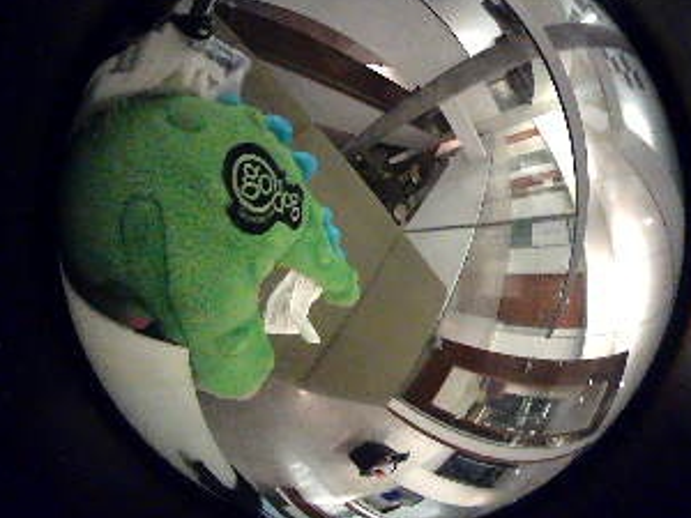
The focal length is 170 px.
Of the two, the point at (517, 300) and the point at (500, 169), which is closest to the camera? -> point at (517, 300)
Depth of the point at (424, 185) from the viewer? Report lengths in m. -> 4.62
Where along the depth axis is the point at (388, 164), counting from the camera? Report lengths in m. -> 5.07
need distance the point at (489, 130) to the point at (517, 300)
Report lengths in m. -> 5.57
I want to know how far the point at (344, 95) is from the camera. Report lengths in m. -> 3.19
